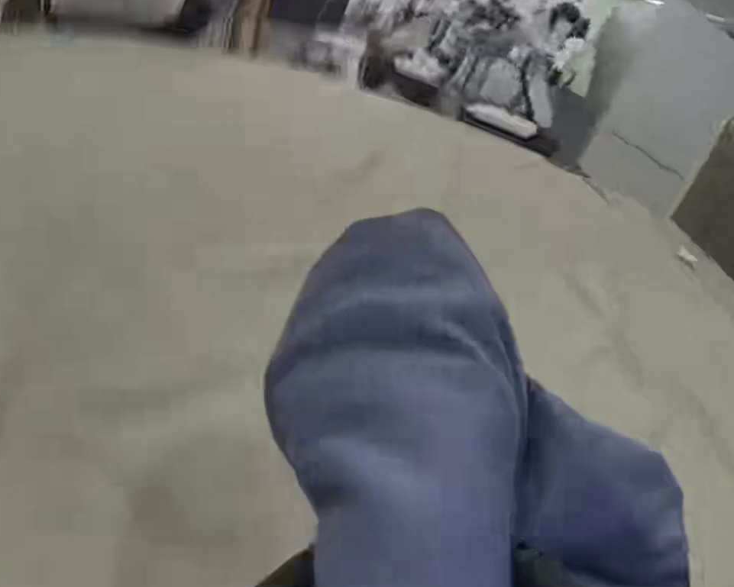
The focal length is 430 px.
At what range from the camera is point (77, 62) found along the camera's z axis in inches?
23.70

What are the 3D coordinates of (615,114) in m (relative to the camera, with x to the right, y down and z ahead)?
(1.740, -1.347, 2.643)

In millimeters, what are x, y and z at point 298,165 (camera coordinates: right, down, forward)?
(-73, -135, 445)

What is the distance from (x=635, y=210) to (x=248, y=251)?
1.044 metres

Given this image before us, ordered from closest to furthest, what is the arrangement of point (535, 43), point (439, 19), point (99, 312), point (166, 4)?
point (99, 312)
point (166, 4)
point (535, 43)
point (439, 19)

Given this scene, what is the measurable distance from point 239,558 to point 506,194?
0.589 meters

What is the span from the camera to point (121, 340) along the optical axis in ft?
0.667

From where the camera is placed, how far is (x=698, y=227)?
1000mm

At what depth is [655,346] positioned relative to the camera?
0.387 meters

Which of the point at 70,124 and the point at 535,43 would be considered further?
the point at 535,43

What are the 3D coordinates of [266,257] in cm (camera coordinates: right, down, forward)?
(-7.0, -2.5, 29.7)

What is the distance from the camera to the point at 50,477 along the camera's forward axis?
136 millimetres

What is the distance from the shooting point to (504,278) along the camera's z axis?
1.258ft

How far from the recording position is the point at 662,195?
113.88 inches

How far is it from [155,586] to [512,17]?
301.1cm

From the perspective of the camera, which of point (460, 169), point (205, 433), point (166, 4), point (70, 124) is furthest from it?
point (166, 4)

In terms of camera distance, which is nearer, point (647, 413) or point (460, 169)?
point (647, 413)

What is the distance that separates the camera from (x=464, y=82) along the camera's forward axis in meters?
3.531

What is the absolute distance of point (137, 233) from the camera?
27.6 cm

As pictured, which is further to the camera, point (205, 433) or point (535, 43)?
point (535, 43)

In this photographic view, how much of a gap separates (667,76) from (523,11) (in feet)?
3.888

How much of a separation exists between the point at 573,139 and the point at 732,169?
242.5cm

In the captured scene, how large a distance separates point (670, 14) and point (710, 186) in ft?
7.544
